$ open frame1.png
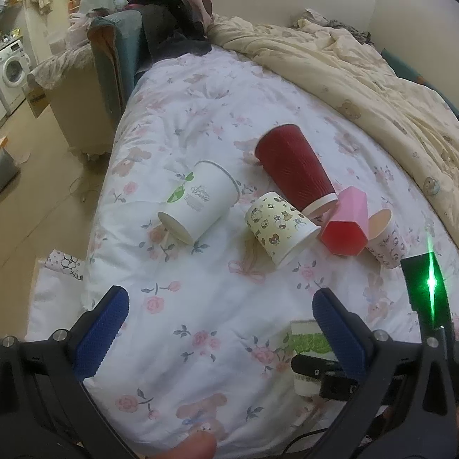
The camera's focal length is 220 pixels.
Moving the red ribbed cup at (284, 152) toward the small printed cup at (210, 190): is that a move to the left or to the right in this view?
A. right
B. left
B.
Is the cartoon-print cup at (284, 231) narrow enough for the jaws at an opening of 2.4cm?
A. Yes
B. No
B.
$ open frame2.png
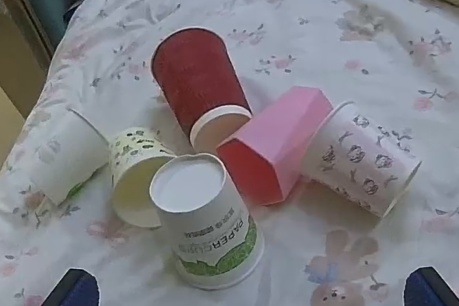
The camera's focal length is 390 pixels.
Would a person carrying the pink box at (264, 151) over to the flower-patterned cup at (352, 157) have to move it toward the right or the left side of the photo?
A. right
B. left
A.
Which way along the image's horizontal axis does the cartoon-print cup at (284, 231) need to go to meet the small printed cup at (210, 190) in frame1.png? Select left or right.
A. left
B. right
A.
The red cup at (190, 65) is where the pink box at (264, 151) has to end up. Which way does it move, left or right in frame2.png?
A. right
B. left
B.
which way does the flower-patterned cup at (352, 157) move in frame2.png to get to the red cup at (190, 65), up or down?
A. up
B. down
A.
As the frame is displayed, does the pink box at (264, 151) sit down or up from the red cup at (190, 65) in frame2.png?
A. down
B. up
A.
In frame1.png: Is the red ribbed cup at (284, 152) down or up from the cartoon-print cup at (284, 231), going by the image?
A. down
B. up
B.
